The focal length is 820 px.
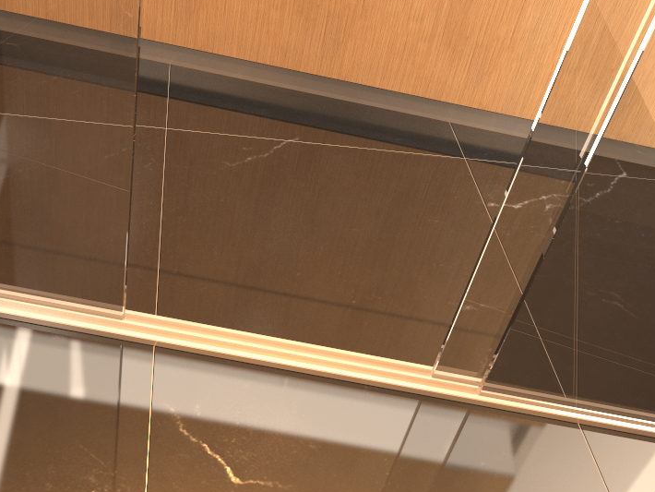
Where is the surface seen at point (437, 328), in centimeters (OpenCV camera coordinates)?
(28, 21, 211)

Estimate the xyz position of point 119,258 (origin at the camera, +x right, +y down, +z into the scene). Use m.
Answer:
(-0.45, 0.03, 1.78)

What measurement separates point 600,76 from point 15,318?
4.40 ft

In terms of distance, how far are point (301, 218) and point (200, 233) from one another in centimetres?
30

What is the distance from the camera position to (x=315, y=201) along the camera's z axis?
243cm

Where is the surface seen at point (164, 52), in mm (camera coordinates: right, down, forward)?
(-569, -677, 2852)

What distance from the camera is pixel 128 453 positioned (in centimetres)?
165

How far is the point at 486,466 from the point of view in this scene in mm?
1805

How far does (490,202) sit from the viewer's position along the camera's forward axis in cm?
261

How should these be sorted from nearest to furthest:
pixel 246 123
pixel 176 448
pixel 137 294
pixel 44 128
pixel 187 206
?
pixel 44 128, pixel 176 448, pixel 137 294, pixel 187 206, pixel 246 123

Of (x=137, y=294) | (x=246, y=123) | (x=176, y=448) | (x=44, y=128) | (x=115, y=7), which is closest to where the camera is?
(x=115, y=7)

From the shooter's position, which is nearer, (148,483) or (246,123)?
(148,483)

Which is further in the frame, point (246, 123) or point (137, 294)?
point (246, 123)

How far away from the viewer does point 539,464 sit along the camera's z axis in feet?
6.03

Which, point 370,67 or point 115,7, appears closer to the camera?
point 115,7

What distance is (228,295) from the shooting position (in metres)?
2.05

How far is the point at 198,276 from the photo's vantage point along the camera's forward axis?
2086mm

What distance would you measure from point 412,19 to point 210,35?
0.68 meters

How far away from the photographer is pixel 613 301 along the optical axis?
1.72 metres

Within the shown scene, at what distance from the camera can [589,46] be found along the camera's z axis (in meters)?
1.40

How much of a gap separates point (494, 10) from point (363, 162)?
25.3 inches

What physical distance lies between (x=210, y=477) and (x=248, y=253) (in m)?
0.70

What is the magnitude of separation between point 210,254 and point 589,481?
3.53 ft
